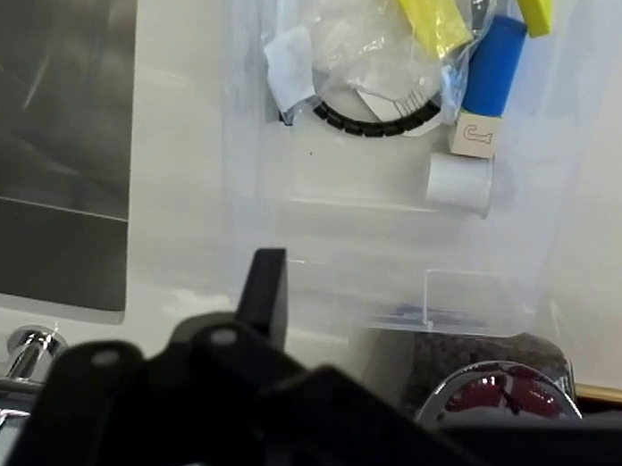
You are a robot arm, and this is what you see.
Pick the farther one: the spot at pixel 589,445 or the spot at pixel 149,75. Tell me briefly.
The spot at pixel 149,75.

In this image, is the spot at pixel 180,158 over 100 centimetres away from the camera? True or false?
false

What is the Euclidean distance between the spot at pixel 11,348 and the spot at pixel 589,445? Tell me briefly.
Close to 61.7 centimetres.

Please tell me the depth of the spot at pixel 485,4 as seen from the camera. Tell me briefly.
39.7 centimetres or so.

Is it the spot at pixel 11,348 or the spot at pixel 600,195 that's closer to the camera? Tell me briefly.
Looks like the spot at pixel 600,195.

